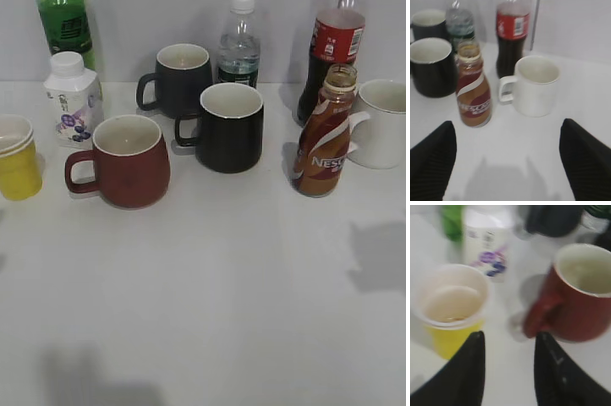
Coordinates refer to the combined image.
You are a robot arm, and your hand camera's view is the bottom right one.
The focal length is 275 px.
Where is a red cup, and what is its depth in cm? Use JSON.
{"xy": [583, 295], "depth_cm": 26.1}
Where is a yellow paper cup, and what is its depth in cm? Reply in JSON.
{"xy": [452, 309], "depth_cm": 28.5}
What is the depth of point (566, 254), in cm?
30.7
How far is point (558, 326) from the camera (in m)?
0.30
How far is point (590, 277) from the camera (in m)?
0.32
